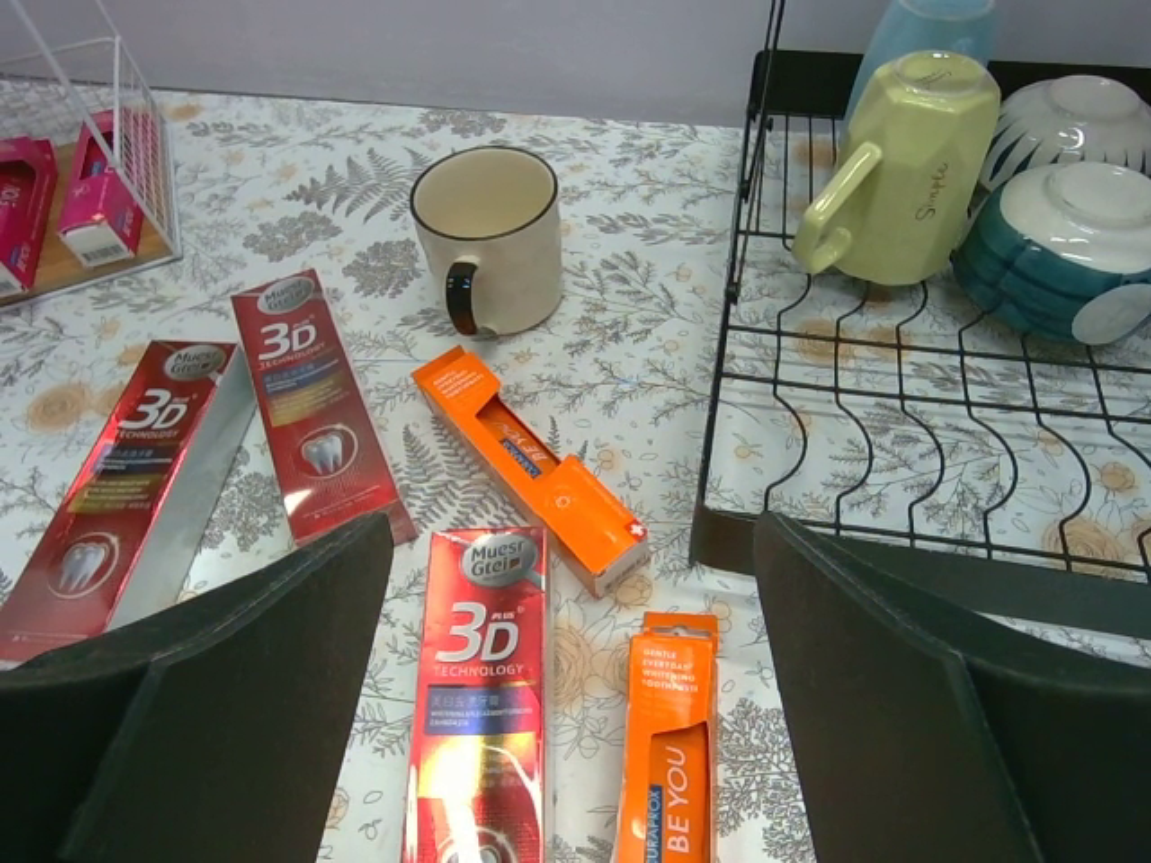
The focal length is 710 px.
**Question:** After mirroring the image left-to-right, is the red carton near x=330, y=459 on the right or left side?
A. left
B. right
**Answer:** B

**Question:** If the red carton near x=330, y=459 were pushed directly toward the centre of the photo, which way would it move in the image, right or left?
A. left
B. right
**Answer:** B

